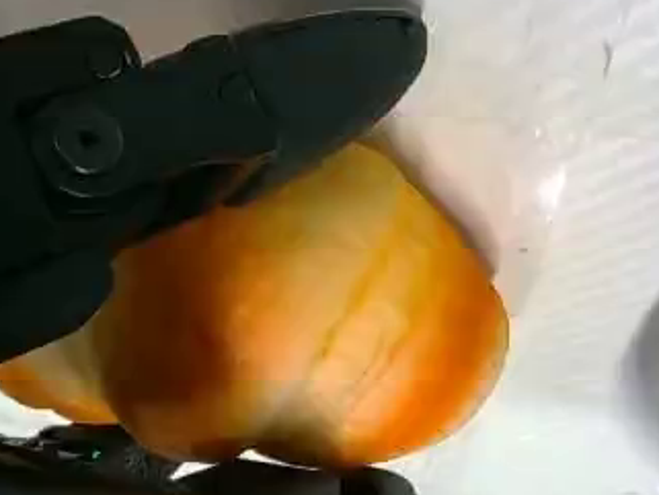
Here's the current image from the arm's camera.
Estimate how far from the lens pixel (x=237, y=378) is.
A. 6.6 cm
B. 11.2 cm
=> B. 11.2 cm
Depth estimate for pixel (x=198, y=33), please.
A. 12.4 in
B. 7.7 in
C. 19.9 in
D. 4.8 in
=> D. 4.8 in
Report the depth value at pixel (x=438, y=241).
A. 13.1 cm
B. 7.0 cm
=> A. 13.1 cm
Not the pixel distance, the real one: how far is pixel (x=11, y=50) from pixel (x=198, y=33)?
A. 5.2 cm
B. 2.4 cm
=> A. 5.2 cm
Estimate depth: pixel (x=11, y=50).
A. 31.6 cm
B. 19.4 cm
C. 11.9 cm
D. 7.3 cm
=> D. 7.3 cm
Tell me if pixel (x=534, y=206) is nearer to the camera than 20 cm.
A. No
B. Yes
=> B. Yes
